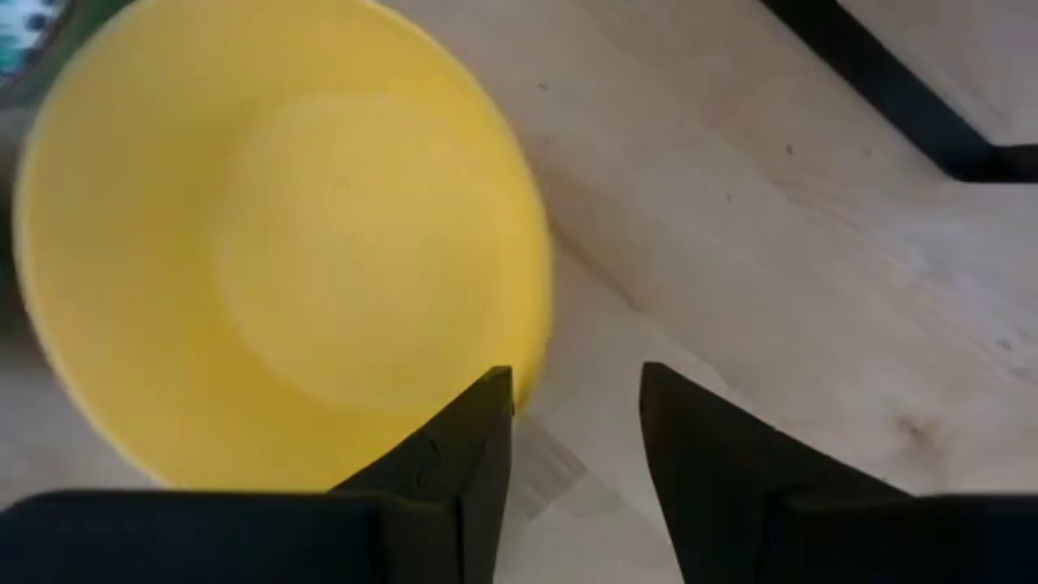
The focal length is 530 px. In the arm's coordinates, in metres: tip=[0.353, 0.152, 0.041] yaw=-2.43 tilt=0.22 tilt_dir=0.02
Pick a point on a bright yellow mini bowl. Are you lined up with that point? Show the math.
Bright yellow mini bowl: at (283, 234)
Spot straight below the gripper: (583, 334)
Error right in the picture ≈ -0.083 m
Error up in the picture ≈ 0.028 m
Picture right, in the arm's axes = (cos(yaw), sin(yaw)) = (cos(-2.43), sin(-2.43)) = (-0.757, -0.653)
Picture up, in the arm's axes = (-sin(yaw), cos(yaw)) = (0.653, -0.757)
Move = error right * picture right + error up * picture up = -0.083 * (-0.757, -0.653) + 0.028 * (0.653, -0.757) = (0.081, 0.033) m
Goal = tip + move = (0.353, 0.152) + (0.081, 0.033) = (0.434, 0.185) m
Distance to move = sqrt(0.081^2 + 0.033^2) = 0.087 m
Lined up (within 0.02 m)? 0.087 >= 0.02, so no
